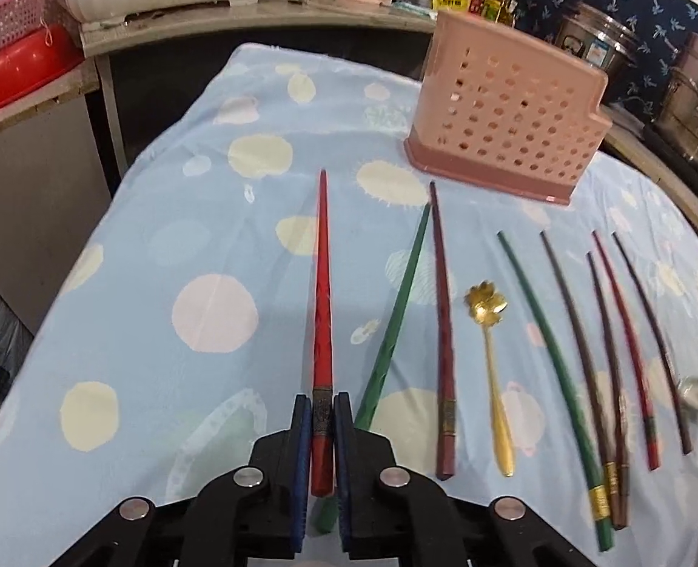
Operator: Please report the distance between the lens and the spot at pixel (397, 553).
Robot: around 60 mm
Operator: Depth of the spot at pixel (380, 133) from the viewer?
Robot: around 355 mm
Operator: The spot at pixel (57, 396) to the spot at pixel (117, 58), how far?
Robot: around 555 mm
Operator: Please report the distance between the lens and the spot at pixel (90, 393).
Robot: around 143 mm
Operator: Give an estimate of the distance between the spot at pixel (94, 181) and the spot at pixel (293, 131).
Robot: around 473 mm
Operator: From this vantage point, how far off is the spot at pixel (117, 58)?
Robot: around 429 mm
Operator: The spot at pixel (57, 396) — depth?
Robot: around 137 mm
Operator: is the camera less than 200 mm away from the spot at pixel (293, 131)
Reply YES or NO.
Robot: NO
